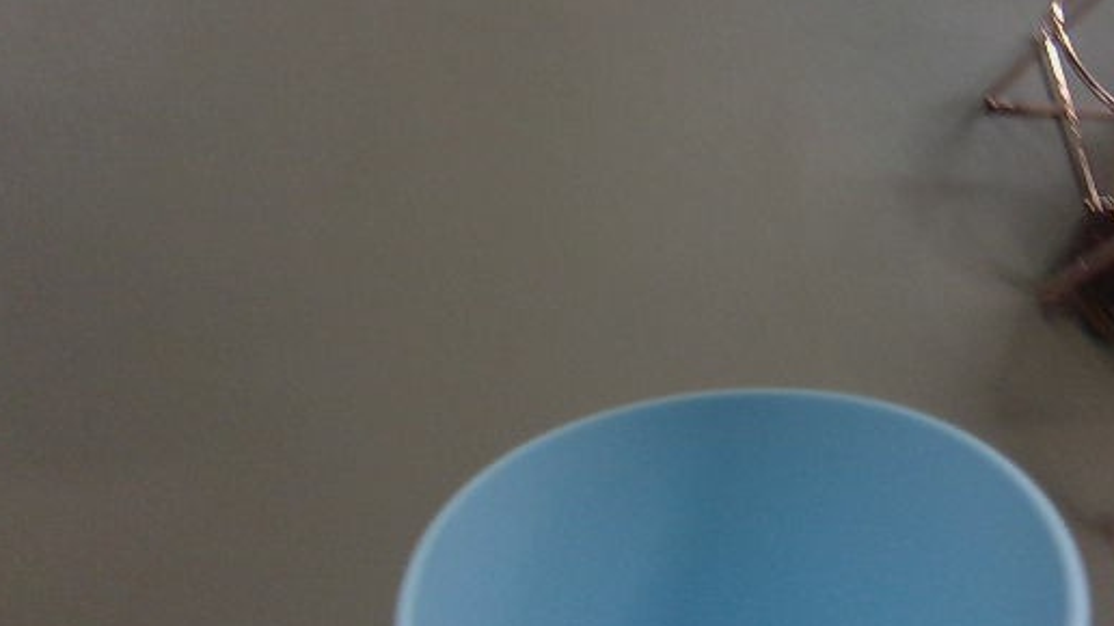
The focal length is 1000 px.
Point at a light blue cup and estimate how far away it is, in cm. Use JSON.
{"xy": [726, 566], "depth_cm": 17.0}
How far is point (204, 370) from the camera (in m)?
0.318
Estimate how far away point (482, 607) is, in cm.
14.7
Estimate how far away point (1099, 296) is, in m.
0.417
